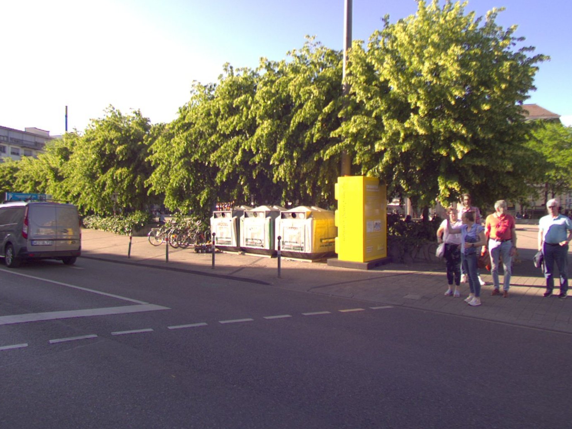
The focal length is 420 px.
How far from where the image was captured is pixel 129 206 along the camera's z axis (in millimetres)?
24457

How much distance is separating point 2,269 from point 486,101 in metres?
12.9

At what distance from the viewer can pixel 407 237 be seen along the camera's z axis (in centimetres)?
1284

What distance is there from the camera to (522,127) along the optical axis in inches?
421

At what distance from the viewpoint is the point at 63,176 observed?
114 feet

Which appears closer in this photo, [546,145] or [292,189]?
[546,145]

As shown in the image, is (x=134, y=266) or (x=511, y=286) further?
(x=134, y=266)

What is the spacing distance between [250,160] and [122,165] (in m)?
12.4

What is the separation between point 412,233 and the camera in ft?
41.0

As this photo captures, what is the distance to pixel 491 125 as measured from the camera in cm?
1118

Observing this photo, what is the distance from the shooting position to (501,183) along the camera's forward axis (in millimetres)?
11000

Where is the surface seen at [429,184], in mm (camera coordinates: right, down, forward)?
(3845, -797, 11433)

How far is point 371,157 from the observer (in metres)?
11.9

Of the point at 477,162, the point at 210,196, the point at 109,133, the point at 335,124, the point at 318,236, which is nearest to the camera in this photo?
the point at 477,162

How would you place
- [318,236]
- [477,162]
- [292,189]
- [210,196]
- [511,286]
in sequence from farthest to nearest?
[210,196]
[292,189]
[318,236]
[477,162]
[511,286]

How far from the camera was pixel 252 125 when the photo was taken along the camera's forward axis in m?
14.9

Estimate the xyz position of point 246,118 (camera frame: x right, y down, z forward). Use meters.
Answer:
(-1.41, -3.35, 14.73)

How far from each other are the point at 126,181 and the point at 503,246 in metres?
20.1

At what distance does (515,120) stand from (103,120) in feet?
71.7

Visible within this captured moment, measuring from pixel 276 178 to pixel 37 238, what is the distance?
23.7 feet

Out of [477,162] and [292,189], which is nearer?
[477,162]

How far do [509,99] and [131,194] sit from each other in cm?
1979

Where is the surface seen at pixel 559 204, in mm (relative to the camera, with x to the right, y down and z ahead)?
(5142, -182, 8189)
